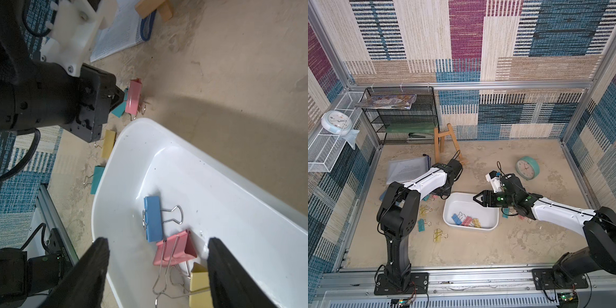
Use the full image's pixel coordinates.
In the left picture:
What would it take, sideways and vertically, for the arm to point at the pink binder clip near (134, 97) in mm?
39 millimeters left and 24 millimeters up.

Give me the depth of the pink binder clip near (134, 97). In mm, please.
295 millimeters.

How far left/right must the TCP travel to sit in line with the storage box near (265, 238) in mm?
94 millimeters right.

